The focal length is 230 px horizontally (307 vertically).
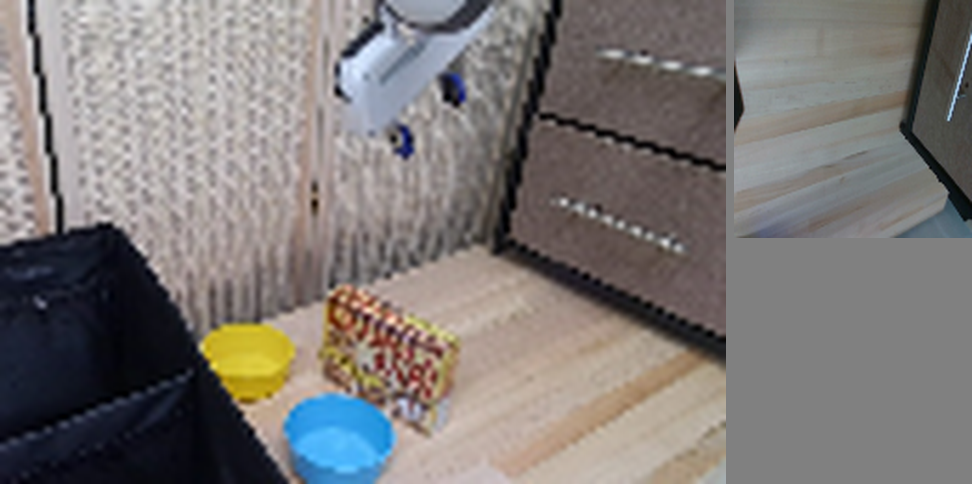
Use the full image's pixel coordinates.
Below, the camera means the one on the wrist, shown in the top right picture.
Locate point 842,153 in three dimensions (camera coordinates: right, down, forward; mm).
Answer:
(-23, 56, 492)

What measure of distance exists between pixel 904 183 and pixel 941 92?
0.838 feet

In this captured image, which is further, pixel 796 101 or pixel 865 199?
pixel 865 199

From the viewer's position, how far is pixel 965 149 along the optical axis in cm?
45.7

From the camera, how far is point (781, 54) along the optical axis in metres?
0.36

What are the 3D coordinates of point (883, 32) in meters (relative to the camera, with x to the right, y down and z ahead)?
(0.060, -0.127, 0.456)

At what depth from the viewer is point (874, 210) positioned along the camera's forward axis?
25.33 inches

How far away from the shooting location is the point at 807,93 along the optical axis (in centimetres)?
40.6

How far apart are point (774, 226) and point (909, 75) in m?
0.38

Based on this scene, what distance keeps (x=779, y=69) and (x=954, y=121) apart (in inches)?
13.64

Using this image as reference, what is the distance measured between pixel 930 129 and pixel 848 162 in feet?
0.65

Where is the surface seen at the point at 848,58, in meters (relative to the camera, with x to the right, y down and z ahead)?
(-0.009, -0.083, 0.425)

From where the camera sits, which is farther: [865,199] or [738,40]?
[865,199]

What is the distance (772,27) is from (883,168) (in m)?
0.38

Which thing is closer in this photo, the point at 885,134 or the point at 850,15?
the point at 850,15

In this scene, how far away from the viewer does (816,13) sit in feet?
1.22

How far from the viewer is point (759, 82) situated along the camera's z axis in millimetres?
359

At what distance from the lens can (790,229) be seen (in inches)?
19.28

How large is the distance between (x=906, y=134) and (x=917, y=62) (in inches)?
5.49

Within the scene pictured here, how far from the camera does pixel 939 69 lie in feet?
1.62

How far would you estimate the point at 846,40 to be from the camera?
0.41 metres
